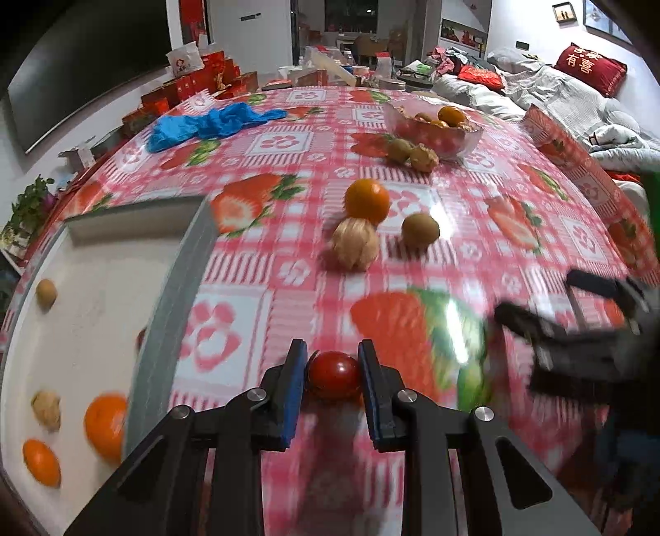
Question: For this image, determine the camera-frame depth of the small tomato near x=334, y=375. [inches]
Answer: Around 4.1in.

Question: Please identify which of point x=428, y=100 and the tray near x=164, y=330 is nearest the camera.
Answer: The tray near x=164, y=330 is nearer the lens.

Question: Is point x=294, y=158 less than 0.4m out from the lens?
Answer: Yep.

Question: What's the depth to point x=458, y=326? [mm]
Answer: Estimated at 138mm.

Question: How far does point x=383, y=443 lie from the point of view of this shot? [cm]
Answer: It's about 6.3cm away.

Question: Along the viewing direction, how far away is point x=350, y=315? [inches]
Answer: 5.7in or so.

